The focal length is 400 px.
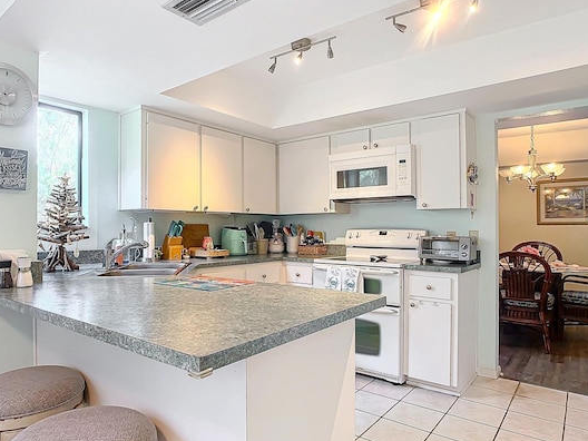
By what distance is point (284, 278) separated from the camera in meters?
3.73

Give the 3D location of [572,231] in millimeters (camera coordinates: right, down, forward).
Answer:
(3845, 148, 5816)

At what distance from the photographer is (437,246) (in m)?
3.20

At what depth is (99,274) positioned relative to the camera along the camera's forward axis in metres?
2.31

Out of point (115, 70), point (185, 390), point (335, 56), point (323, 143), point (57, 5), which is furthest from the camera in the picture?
point (323, 143)

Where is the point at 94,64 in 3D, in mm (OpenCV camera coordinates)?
(-1115, -871, 2193)

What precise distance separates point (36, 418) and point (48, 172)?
78.5 inches

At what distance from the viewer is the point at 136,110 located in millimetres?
2991

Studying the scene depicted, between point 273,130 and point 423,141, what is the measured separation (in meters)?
1.32

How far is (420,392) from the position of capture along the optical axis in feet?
9.81

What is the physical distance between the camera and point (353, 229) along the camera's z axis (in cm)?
387

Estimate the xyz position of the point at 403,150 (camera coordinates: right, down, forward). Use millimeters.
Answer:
(879, -561, 3315)

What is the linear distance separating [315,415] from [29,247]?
1.65 metres

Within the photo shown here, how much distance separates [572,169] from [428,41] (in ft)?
14.3

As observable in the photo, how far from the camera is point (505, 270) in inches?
162

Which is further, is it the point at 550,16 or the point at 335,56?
the point at 335,56

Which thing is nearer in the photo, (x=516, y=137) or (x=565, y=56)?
(x=565, y=56)

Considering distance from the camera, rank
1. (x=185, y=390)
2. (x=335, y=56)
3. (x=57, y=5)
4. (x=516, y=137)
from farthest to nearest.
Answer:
(x=516, y=137), (x=335, y=56), (x=57, y=5), (x=185, y=390)

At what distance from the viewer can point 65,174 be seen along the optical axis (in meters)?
2.87

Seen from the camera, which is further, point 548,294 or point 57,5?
point 548,294

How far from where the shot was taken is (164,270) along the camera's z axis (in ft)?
8.99

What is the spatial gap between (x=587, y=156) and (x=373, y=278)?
14.1ft

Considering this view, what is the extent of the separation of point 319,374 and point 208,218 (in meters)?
2.75
